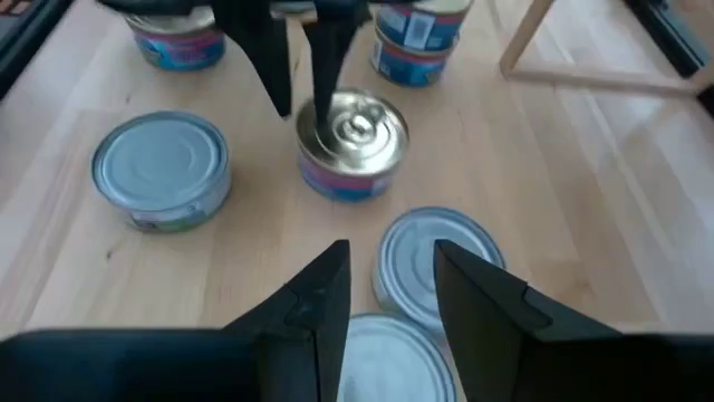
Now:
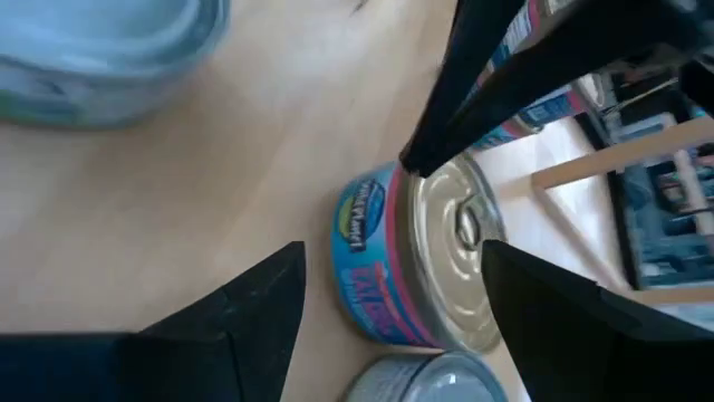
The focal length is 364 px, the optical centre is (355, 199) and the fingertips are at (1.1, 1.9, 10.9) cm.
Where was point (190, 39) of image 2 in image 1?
[218, 156]
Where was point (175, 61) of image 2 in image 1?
[219, 170]
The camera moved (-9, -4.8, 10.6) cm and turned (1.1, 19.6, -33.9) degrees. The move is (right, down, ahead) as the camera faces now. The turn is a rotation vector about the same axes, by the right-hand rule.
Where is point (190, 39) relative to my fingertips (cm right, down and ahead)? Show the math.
Match in image 1: (218, 156)
Lens distortion: small
With the camera's turn undone = (218, 156) rotated by (-1.1, -19.6, 33.9) degrees = (117, 32)
Parallax in x = 117 - 190 = -73 px
Pixels from centre = 117 - 355 = -238 px
Depth = (focal length * move right - pixels from centre * move ahead) / parallax = (364 * (-9) - (-238) * 10.6) / (-73) = (-3276 - (-2522.8)) / (-73) = -753.2 / (-73) = 10.3 cm
Right of the camera = (x - centre x) * depth / focal length = (190 - 355) * 10.3 / 364 = -4.7 cm
Down from the camera = (y - centre y) * depth / focal length = (39 - 199) * 10.3 / 364 = -4.5 cm
Offset = (right, down, depth) - fingertips = (-4.7, -4.5, 10.3) - (1.1, 1.9, 10.9) = (-5.8, -6.4, -0.6) cm
Between the fingers? no
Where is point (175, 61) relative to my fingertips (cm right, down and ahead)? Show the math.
Match in image 1: (219, 170)
Lens distortion: small
With the camera's turn undone = (219, 170) rotated by (-1.1, -19.6, 33.9) degrees = (108, 46)
Parallax in x = 108 - 175 = -67 px
Pixels from centre = 108 - 355 = -247 px
Depth = (focal length * move right - pixels from centre * move ahead) / parallax = (364 * (-9) - (-247) * 10.6) / (-67) = (-3276 - (-2618.2)) / (-67) = -657.8 / (-67) = 9.8 cm
Right of the camera = (x - centre x) * depth / focal length = (175 - 355) * 9.8 / 364 = -4.8 cm
Down from the camera = (y - centre y) * depth / focal length = (61 - 199) * 9.8 / 364 = -3.7 cm
Offset = (right, down, depth) - fingertips = (-4.8, -3.7, 9.8) - (1.1, 1.9, 10.9) = (-5.9, -5.6, -1.1) cm
Between the fingers? no
